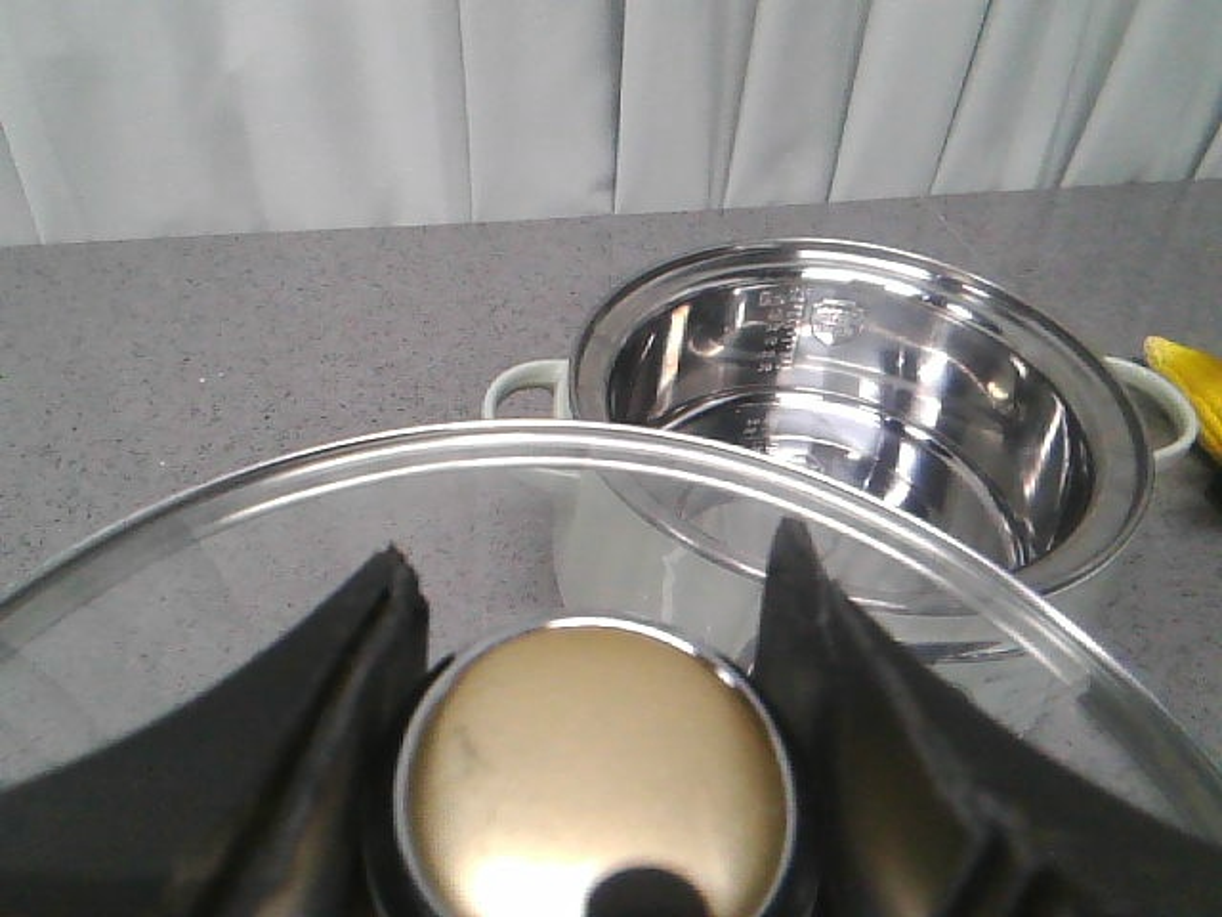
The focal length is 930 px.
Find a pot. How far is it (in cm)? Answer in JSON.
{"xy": [888, 373], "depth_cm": 48.2}
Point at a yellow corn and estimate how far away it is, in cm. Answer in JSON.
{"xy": [1194, 371], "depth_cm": 58.1}
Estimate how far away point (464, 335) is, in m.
0.639
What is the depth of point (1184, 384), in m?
0.581
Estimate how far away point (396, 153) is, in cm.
70.7
